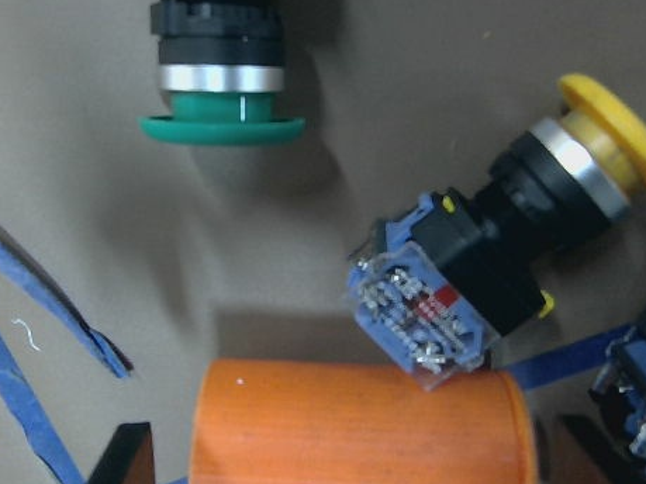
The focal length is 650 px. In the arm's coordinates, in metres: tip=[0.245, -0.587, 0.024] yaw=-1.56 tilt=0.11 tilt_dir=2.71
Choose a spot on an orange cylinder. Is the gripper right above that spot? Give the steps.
Orange cylinder: pixel (365, 450)
Going straight down, the gripper lands at: (347, 433)
Offset right in the picture ~ 0.004 m
Offset up in the picture ~ 0.001 m
Picture right, in the arm's axes = (cos(yaw), sin(yaw)) = (cos(-1.56), sin(-1.56)) = (0.011, -1.000)
Picture up, in the arm's axes = (-sin(yaw), cos(yaw)) = (1.000, 0.011)
Move = offset right * picture right + offset up * picture up = 0.004 * (0.011, -1.000) + 0.001 * (1.000, 0.011) = (0.001, -0.004) m
New position = tip + move = (0.245, -0.587) + (0.001, -0.004) = (0.246, -0.591) m
Distance to move = sqrt(0.001**2 + (-0.004)**2) = 0.004 m
Lined up (within 0.02 m)? 0.004 < 0.02, so yes
